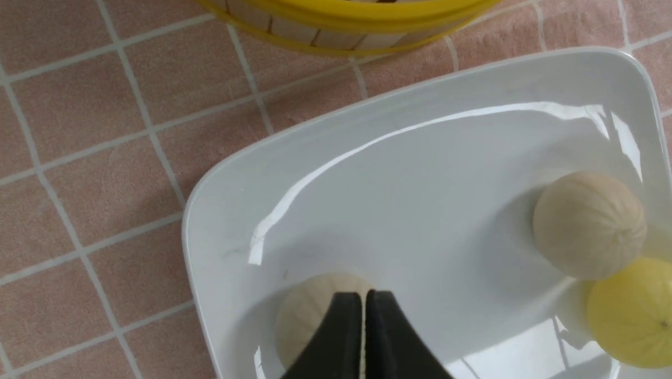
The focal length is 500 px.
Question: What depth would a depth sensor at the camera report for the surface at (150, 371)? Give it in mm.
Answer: 235

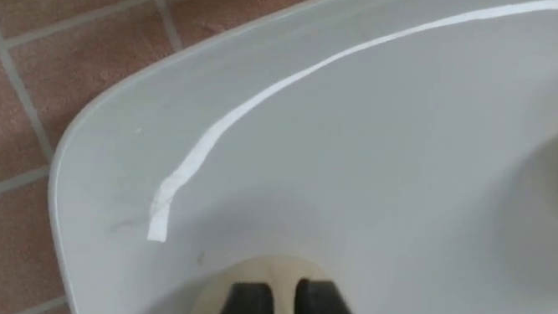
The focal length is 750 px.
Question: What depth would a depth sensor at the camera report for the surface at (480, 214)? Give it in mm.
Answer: 252

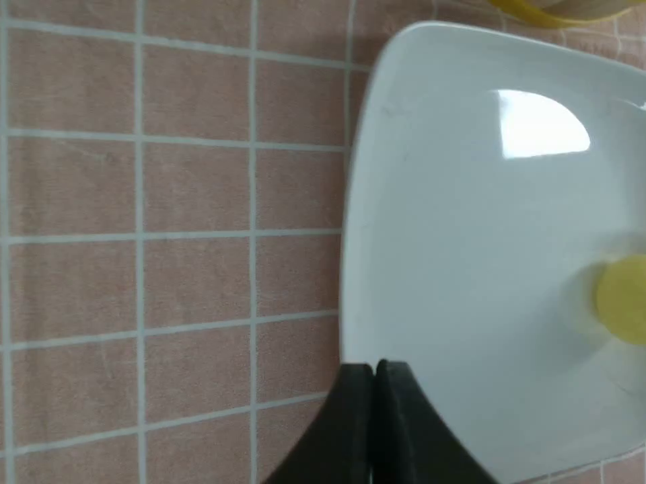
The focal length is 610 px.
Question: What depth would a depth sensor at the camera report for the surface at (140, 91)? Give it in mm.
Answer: 249

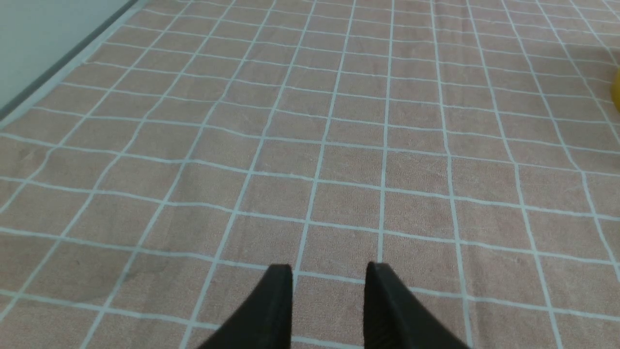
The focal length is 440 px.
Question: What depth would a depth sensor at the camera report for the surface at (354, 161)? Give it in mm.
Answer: 329

